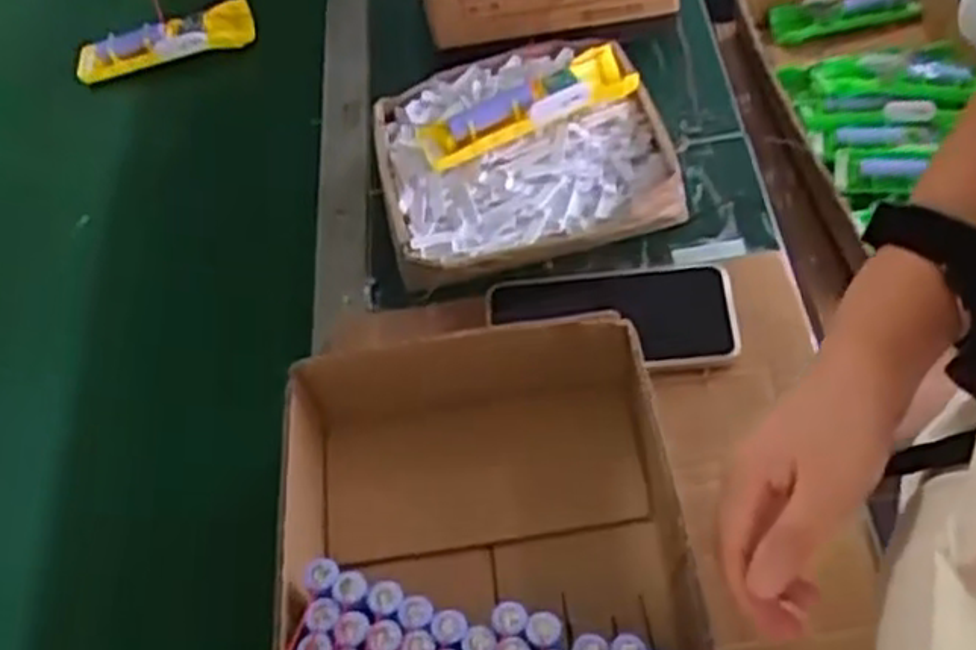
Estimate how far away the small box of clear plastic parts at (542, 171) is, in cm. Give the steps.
Endpoints: (383, 195), (663, 120)
Physical span: about 21.3 cm
Span in pixels = sqrt((663 - 383)^2 + (195 - 120)^2) = 290 px
Focal length: about 1010 px
Distance = focal length * physical span / span in pixels = 1010 * 21.3 / 290 = 74.2 cm
